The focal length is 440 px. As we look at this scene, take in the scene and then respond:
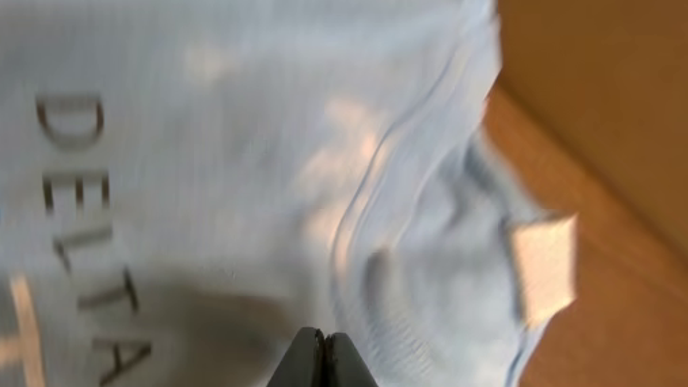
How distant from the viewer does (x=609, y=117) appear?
0.30 metres

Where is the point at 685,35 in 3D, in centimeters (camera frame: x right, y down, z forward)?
(17.4, -8.0, 23.0)

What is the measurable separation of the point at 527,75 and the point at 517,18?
4.8cm

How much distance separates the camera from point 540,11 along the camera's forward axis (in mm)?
267

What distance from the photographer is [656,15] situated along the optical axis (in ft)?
0.75

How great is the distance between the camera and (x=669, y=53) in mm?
241

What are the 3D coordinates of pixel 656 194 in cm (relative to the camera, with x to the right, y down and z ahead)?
(23.2, 0.1, 33.5)

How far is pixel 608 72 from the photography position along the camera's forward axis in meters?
0.27

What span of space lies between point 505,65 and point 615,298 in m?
0.20

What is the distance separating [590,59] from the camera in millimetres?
273

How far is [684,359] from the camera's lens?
0.37 meters

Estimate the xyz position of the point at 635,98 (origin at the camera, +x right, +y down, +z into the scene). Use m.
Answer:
(0.179, -0.059, 0.277)

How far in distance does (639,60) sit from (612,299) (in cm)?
19.1

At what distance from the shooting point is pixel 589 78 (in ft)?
0.93

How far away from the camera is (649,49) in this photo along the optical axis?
0.808 feet
